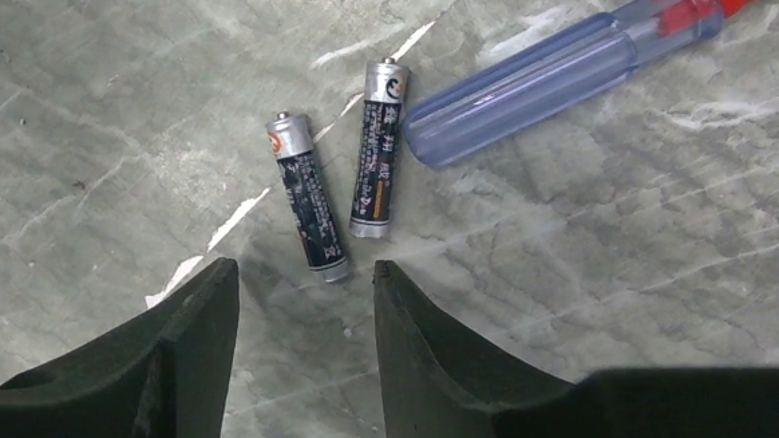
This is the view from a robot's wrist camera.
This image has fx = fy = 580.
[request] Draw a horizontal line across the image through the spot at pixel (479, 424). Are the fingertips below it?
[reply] No.
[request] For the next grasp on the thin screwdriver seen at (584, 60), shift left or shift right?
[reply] Going by the photo, right.
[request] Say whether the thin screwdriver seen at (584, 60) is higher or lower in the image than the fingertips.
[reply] In the image, the thin screwdriver seen at (584, 60) appears higher than the fingertips.
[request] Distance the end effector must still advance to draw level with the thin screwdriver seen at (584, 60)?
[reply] 0.9 in along the approach axis.
